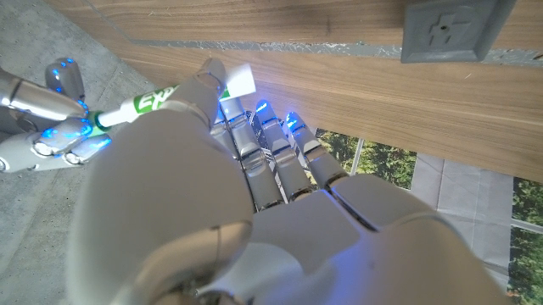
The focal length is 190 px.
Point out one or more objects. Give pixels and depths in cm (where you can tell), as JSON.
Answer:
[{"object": "marker", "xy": [139, 107]}, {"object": "square block", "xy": [445, 30], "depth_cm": 13.6}]

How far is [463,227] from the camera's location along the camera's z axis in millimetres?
352

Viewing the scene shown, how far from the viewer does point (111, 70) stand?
68.5cm

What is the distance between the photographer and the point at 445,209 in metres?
0.37

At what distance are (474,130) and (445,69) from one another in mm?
138

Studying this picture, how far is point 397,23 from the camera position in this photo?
0.643 feet

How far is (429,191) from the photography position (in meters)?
0.39

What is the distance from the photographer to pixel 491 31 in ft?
0.41

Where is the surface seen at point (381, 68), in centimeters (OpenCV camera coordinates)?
(15.3, -10.9, 25.4)

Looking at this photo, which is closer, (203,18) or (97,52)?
(203,18)

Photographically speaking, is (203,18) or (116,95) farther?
(116,95)

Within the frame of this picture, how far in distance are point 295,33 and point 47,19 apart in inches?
29.57

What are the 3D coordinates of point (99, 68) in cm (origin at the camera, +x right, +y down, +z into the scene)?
(-58.1, -28.3, 65.8)

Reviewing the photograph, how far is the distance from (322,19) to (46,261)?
1.07 metres

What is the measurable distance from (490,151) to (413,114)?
0.452ft

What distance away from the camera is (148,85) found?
0.79m

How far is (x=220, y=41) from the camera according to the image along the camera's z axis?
35.1 centimetres

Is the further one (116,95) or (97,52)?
(116,95)
